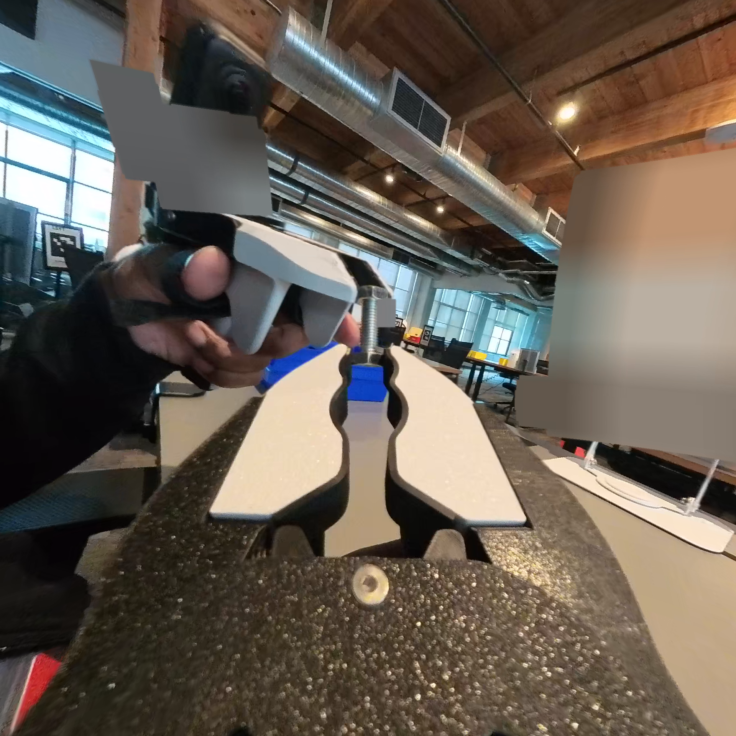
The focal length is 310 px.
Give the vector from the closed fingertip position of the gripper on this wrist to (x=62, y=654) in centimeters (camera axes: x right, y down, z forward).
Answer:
(-14.5, 14.7, 0.4)

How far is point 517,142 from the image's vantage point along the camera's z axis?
3.726m

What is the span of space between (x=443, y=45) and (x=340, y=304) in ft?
12.534

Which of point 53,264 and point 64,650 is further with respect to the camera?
point 53,264

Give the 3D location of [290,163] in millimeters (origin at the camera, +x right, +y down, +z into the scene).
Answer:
(-1097, -2891, 4365)

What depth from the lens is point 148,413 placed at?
133.2cm

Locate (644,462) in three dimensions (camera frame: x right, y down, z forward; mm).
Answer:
(1432, 490, 1601)

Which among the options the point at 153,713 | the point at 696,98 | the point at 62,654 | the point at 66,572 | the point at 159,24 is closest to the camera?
the point at 153,713

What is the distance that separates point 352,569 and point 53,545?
1.221ft

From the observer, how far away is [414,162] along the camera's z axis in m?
3.075

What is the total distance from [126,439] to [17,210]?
100.3 cm

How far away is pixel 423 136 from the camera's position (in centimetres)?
267.9

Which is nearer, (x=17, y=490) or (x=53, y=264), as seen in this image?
(x=17, y=490)

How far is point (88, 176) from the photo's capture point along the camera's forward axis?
4257 mm

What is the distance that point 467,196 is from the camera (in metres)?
3.570

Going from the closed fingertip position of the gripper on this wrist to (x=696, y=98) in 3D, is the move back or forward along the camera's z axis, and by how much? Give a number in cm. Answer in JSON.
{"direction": "forward", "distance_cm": 242.1}

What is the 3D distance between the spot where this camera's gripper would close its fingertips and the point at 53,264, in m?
2.874

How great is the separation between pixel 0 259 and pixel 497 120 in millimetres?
4340

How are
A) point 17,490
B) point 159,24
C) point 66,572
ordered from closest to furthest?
1. point 66,572
2. point 17,490
3. point 159,24

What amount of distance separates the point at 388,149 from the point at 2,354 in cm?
346.2

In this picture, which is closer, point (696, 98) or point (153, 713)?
point (153, 713)

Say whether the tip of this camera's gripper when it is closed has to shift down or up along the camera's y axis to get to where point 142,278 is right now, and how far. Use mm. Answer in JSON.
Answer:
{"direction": "up", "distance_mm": 37}

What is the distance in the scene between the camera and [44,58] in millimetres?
2779

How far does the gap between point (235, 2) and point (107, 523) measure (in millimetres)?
3638

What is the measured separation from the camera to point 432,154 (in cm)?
285.9

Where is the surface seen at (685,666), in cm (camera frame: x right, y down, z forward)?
(22.2, 20.9, 21.6)

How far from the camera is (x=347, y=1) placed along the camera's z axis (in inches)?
90.50
